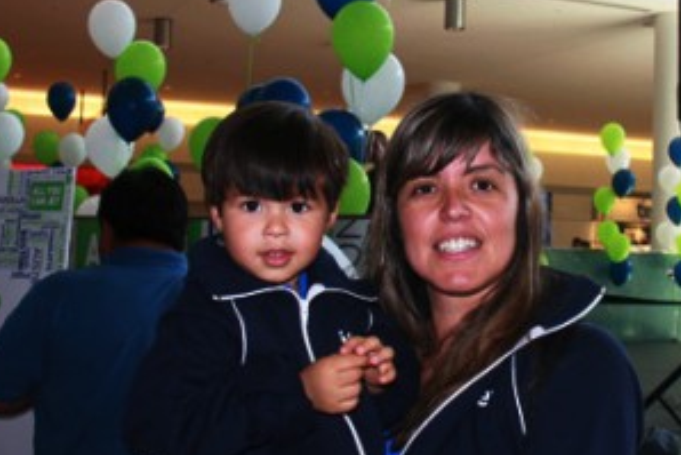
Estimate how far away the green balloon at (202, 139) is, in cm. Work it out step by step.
Endpoints: (220, 117), (195, 167)
Real span ≈ 24.1 cm
Apparent span = √((220 - 195)² + (167 - 117)²) = 56 px
Focal length ≈ 1110 px
Distance = focal length × real span / apparent span = 1110 × 24.1 / 56 = 477.7 cm
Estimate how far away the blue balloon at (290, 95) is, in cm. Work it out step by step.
Endpoints: (264, 87), (311, 98)
Real span ≈ 16.4 cm
Apparent span = √((311 - 264)² + (98 - 87)²) = 48 px
Distance = focal length × real span / apparent span = 1110 × 16.4 / 48 = 379.2 cm
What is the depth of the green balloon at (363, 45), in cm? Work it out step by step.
Endpoints: (363, 0), (363, 80)
Real span ≈ 33.3 cm
Apparent span = 80 - 0 = 80 px
Distance = focal length × real span / apparent span = 1110 × 33.3 / 80 = 462.0 cm
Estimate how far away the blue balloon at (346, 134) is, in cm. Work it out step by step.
Endpoints: (325, 109), (365, 161)
Real span ≈ 25.1 cm
Apparent span = √((365 - 325)² + (161 - 109)²) = 66 px
Distance = focal length × real span / apparent span = 1110 × 25.1 / 66 = 422.1 cm
